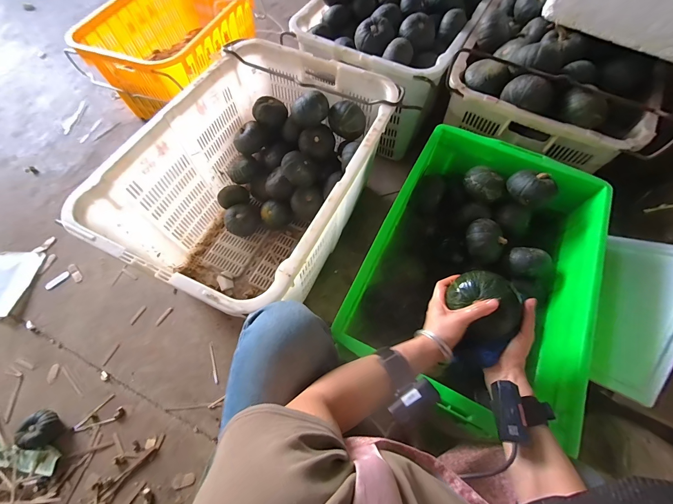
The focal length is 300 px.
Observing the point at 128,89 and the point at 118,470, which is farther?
the point at 128,89

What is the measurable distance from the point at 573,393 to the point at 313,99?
32.01 inches

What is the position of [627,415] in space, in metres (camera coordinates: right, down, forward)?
(0.628, 0.353, 0.639)

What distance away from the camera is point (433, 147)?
2.503 ft

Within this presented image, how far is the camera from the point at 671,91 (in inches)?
28.17

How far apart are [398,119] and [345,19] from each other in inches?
12.67

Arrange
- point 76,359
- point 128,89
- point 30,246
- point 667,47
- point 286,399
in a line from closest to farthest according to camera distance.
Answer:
point 286,399, point 667,47, point 76,359, point 30,246, point 128,89

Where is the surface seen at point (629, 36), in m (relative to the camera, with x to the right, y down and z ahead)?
(0.613, -0.453, 0.621)

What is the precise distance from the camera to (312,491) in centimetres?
15.4

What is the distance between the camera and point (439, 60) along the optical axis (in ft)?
2.526

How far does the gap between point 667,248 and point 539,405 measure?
0.604 metres

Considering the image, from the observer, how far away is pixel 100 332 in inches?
31.83

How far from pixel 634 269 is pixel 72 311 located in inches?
56.61

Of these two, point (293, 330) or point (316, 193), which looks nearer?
point (293, 330)

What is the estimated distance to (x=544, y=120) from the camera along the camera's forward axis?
0.675 m

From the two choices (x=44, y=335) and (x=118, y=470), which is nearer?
(x=118, y=470)

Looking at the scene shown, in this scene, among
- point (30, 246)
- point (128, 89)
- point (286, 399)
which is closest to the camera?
point (286, 399)

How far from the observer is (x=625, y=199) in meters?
0.776

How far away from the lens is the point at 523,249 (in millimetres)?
657

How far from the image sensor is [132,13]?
3.429 ft

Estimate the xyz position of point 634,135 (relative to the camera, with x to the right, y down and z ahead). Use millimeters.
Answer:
(679, -264, 675)

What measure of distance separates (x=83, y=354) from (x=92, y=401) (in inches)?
5.21

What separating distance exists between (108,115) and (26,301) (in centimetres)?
75.0
